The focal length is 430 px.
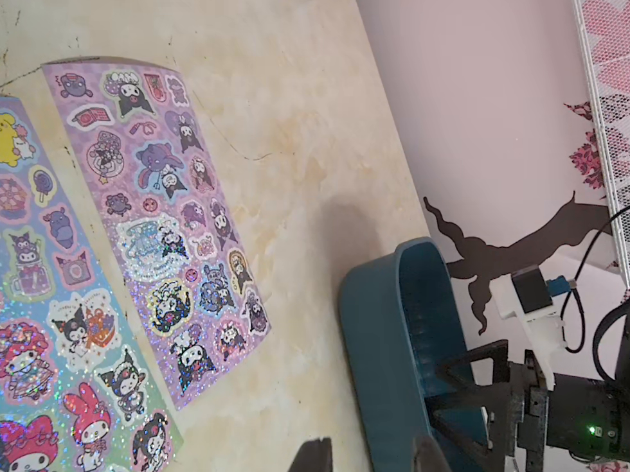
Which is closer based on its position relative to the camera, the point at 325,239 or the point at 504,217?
the point at 325,239

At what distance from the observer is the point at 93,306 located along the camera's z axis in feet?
0.67

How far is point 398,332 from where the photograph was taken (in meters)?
0.34

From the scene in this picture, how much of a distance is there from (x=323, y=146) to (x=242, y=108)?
0.12m

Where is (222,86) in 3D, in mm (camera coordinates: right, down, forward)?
(-65, -102, 317)

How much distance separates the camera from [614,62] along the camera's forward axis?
554mm

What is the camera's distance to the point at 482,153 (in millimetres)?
674

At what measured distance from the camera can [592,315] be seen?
0.68m

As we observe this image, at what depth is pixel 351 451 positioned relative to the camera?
0.36m

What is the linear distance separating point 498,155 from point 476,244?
149 millimetres

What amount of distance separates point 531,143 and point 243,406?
0.58 metres

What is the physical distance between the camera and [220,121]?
30.7cm

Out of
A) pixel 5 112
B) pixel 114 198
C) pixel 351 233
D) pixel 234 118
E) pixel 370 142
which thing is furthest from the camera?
pixel 370 142

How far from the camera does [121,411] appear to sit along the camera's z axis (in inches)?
8.05

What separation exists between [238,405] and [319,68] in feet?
1.10

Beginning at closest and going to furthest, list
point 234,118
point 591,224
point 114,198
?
point 114,198, point 234,118, point 591,224

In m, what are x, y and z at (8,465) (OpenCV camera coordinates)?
(-0.105, 0.075, 0.167)

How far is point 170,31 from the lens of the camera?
285mm

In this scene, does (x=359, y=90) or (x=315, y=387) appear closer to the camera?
(x=315, y=387)

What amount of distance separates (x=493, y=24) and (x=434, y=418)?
1.774 ft

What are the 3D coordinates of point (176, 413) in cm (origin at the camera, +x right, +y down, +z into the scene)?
(-6.8, 8.3, 23.0)

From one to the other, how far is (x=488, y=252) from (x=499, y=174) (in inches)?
5.11

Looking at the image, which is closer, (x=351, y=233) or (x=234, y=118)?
(x=234, y=118)
